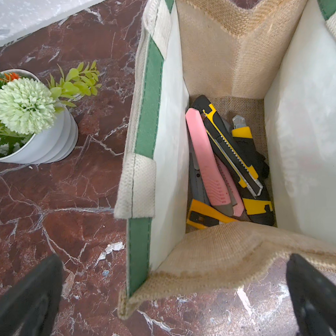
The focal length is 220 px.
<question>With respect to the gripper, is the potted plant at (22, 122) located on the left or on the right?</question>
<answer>left</answer>
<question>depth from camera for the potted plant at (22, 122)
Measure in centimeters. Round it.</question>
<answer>26cm</answer>
